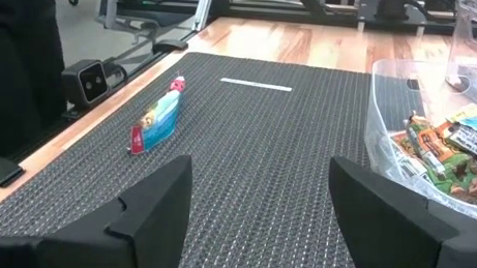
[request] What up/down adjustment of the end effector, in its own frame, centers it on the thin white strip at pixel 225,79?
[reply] 0.074m down
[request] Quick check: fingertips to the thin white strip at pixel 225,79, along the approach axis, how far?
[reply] 0.381m
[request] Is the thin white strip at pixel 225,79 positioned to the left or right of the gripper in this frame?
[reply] left
